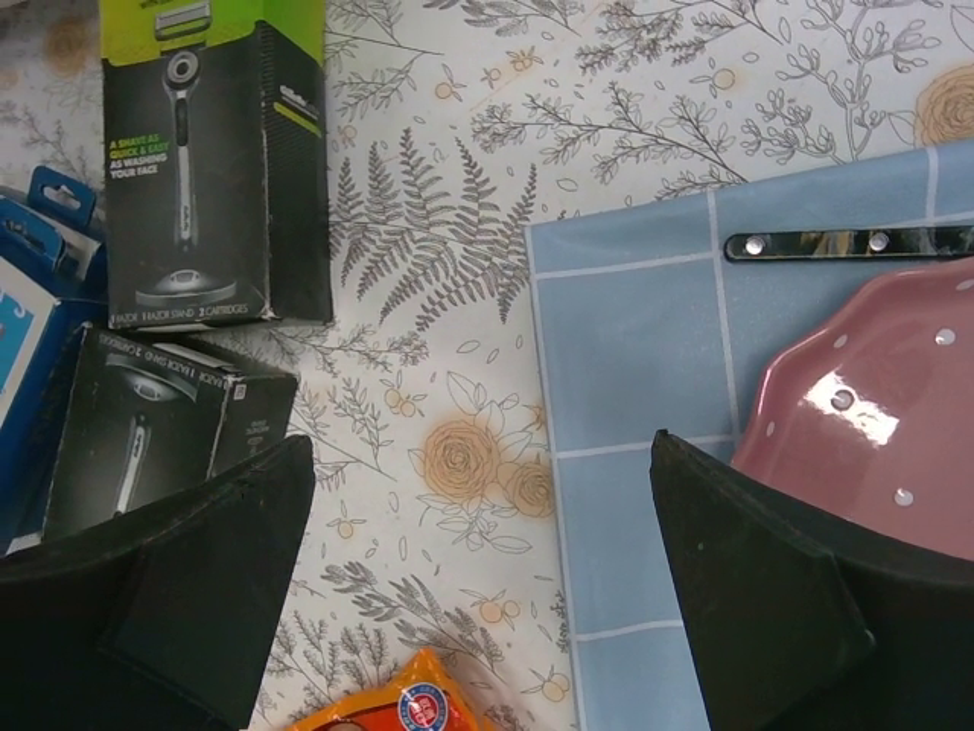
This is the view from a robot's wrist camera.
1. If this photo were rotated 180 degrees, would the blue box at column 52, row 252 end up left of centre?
No.
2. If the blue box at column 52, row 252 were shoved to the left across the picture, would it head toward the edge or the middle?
The edge.
